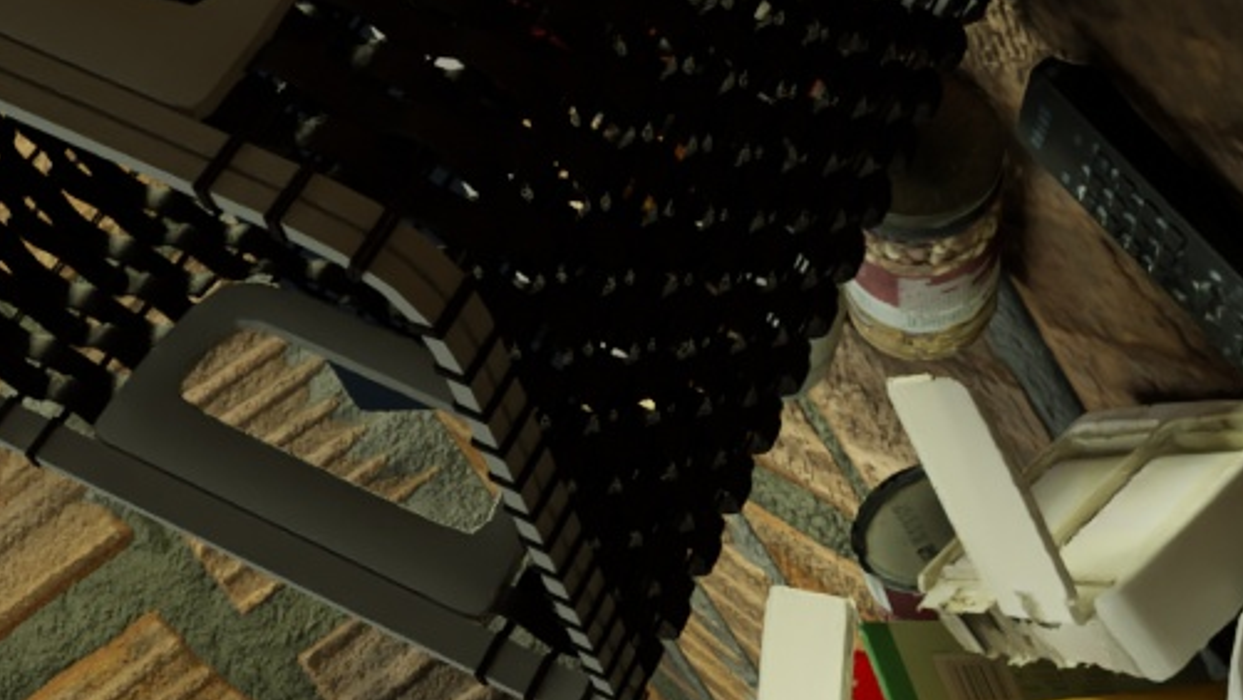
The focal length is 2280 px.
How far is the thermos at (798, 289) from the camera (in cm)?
92.2
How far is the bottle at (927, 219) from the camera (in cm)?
77.0
